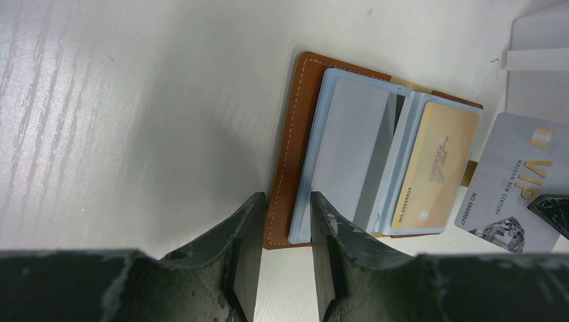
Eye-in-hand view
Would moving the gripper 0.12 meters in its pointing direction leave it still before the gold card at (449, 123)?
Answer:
Nope.
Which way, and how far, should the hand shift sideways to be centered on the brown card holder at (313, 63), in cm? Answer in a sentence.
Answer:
The left-right offset of the brown card holder at (313, 63) with respect to the end effector is 1.3 centimeters right.
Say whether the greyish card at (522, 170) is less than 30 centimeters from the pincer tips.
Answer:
Yep.
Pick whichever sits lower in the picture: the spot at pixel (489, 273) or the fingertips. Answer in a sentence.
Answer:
The spot at pixel (489, 273) is lower in the picture.
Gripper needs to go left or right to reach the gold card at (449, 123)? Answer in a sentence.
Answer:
To grasp the gold card at (449, 123), the jaws have to slide right.
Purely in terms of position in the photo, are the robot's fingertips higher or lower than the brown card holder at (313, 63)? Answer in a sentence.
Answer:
The robot's fingertips are lower in the photo.
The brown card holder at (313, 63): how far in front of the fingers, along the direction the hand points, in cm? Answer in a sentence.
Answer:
Along the tool axis, the brown card holder at (313, 63) sits beyond the tool tip by 3.9 centimeters.
